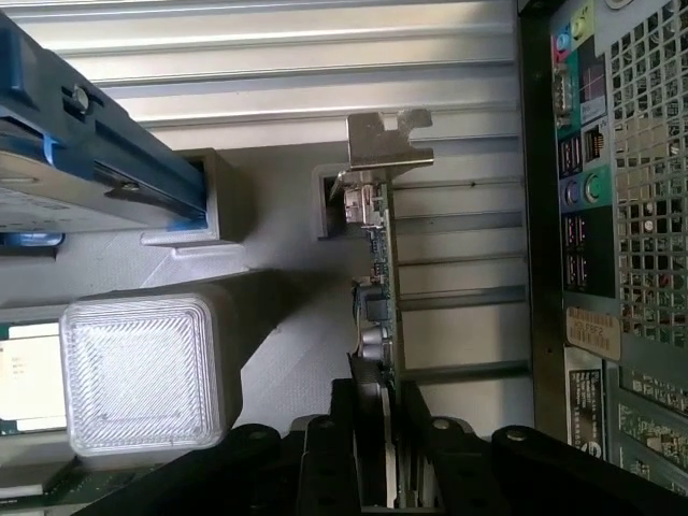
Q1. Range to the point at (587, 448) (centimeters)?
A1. Approx. 20.3 cm

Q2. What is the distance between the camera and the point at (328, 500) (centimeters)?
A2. Approx. 7.4 cm

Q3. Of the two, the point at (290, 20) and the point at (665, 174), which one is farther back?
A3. The point at (290, 20)

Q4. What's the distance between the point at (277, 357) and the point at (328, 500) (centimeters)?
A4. Approx. 14.3 cm

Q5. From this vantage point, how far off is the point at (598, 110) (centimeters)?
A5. Approx. 17.2 cm

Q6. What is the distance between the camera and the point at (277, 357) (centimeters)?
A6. Approx. 21.4 cm

